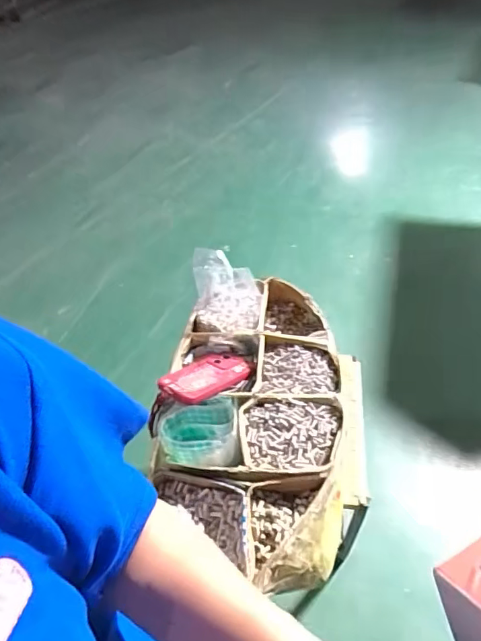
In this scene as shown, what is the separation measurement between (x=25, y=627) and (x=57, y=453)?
0.07m

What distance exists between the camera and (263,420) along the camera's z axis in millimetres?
757

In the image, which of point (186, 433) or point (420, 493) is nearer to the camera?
point (186, 433)

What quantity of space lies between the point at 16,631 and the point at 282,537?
0.51 meters

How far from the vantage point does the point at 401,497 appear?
124.3cm

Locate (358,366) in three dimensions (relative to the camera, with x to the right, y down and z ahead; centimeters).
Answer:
(23.7, 9.2, 94.6)

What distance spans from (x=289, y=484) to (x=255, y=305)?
0.34 m

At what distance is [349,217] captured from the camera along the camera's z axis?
178.2 centimetres

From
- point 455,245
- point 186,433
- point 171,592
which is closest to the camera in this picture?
point 171,592

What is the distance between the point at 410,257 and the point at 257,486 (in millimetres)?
1178

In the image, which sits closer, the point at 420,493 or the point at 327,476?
the point at 327,476

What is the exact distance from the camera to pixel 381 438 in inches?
52.48

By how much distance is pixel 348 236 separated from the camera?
5.636 feet

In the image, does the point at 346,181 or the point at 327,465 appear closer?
the point at 327,465

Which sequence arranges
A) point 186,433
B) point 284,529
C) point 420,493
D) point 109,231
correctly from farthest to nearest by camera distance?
point 109,231 > point 420,493 > point 186,433 > point 284,529

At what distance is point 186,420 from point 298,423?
0.17 meters

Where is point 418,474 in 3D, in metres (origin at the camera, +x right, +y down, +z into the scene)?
(0.464, 0.400, 1.239)

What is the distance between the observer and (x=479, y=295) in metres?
1.53

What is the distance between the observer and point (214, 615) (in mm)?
299

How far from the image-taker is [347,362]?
3.077 ft

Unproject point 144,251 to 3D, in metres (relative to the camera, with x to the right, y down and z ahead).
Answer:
(-0.414, -0.298, 2.049)

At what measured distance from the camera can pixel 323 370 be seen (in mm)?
816

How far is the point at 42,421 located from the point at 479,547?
24.8cm
